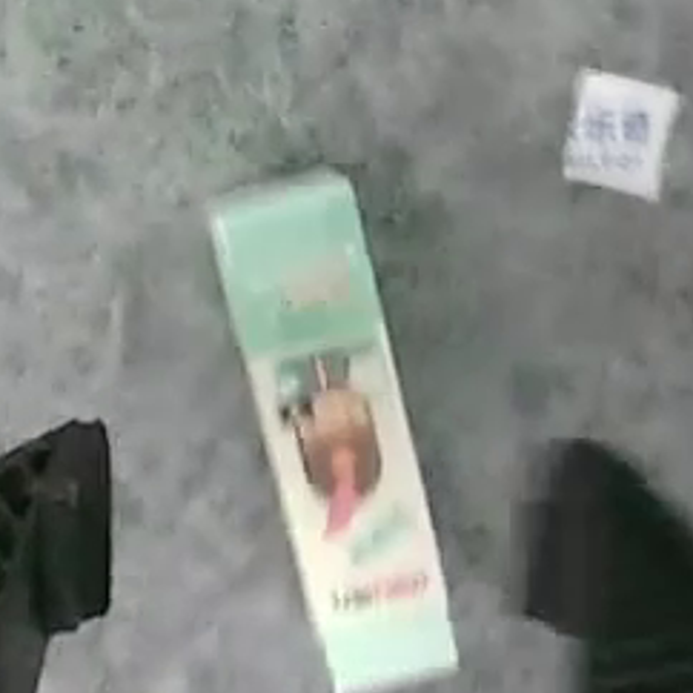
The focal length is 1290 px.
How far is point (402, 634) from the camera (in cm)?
16.5
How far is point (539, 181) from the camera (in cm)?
16.6
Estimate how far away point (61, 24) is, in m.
0.16
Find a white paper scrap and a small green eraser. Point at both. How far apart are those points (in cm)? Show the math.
White paper scrap: pixel (617, 133), depth ≈ 16.6 cm
Small green eraser: pixel (336, 430), depth ≈ 16.0 cm
Difference across the image ≈ 5.2 cm
Depth difference = 16.6 − 16.0 = 0.6 cm
Straight-line distance = √(difference across the image² + depth difference²) = √(5.2² + 0.6²) = 5.2 cm
